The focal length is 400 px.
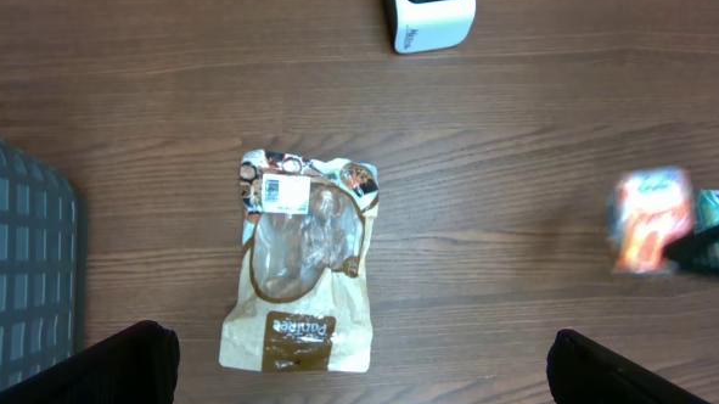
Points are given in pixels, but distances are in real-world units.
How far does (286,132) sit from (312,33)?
0.13m

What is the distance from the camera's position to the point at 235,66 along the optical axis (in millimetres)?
461

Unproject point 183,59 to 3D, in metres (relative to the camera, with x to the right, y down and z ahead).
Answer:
(-0.204, -0.165, 0.458)

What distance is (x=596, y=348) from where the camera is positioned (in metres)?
0.08

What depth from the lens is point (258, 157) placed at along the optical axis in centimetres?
41.9

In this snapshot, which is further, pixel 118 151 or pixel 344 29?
pixel 344 29

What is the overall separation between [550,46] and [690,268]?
12.43 inches

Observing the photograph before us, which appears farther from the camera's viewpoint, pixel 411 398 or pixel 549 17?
pixel 549 17

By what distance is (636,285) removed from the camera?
45.6 centimetres

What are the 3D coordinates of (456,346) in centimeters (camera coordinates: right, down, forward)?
(10.7, 15.9, 43.2)

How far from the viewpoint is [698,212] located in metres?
0.43

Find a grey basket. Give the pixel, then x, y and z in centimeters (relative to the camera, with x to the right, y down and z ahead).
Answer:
(21, 278), at (-26.4, 5.9, 30.6)

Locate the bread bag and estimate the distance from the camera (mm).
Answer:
(302,259), 422 mm

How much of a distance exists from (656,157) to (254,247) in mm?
494

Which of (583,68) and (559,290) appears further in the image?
(583,68)

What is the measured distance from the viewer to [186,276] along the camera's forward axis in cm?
42.2

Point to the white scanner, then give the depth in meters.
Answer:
[433, 13], 0.423 meters

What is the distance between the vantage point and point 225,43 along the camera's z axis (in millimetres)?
464

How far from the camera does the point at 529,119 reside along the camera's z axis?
0.48 metres

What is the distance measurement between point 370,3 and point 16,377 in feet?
1.65
